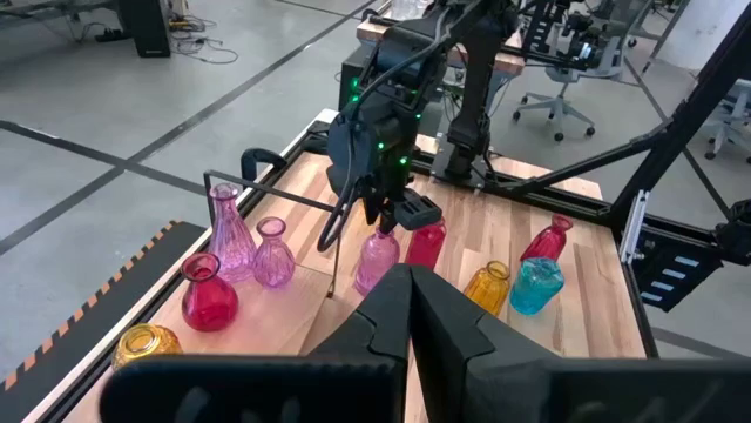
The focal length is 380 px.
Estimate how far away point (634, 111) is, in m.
3.821
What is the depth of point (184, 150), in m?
2.242
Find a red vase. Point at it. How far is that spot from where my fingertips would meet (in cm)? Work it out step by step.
Where the fingertips would meet: at (413, 281), depth ≈ 11.0 cm
Red vase: at (548, 242), depth ≈ 67.8 cm
Forward = object depth − fingertip depth = 67.8 − 11.0 = 56.8 cm
Right of the fingertips ≈ 29.6 cm
Down from the fingertips ≈ 3.1 cm
Distance = √(forward² + right² + down²) = √(56.8² + 29.6² + 3.1²) = 64.1 cm
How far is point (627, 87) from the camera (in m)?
4.313
